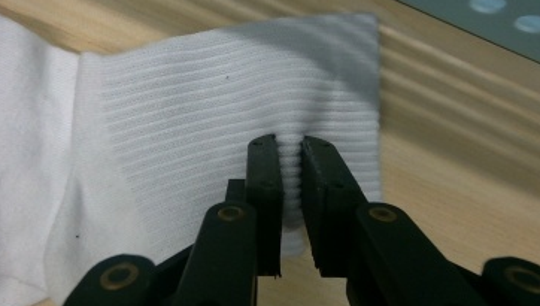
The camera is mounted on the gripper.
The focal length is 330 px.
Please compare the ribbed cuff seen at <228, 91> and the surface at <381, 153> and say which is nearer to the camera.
The ribbed cuff seen at <228, 91>.
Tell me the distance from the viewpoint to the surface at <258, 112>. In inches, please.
Around 3.9 inches.
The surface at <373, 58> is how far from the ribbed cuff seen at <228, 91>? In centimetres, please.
Around 4.8 centimetres.
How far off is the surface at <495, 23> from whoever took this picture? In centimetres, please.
Around 10.6 centimetres.
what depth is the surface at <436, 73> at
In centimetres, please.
Around 12.2 centimetres.
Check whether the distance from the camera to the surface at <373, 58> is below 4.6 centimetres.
Nope.
